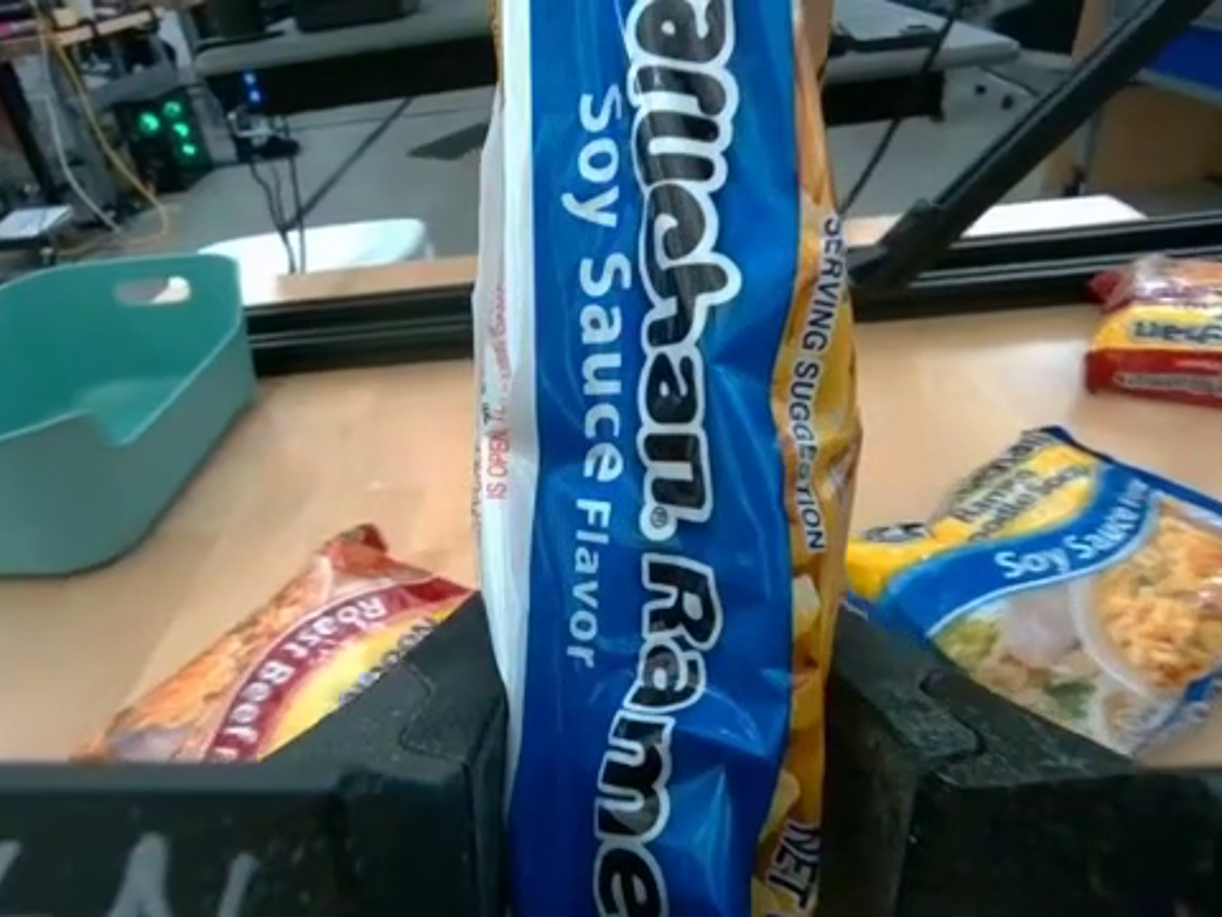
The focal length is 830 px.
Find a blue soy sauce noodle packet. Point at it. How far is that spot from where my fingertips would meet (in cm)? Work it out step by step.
Where the fingertips would meet: pixel (645, 611), depth: about 11.0 cm
Blue soy sauce noodle packet: pixel (663, 434), depth: about 6.8 cm
Ahead = object depth - fingertip depth = 6.8 - 11.0 = -4.2 cm
Right of the fingertips: about -0.2 cm
Down from the fingertips: about -2.2 cm
Total distance = sqrt(ahead^2 + right^2 + down^2) = sqrt((-4.2)^2 + (-0.2)^2 + (-2.2)^2) = 4.7 cm
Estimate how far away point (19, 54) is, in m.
3.587
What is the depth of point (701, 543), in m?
0.067
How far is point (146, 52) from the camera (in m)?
4.410
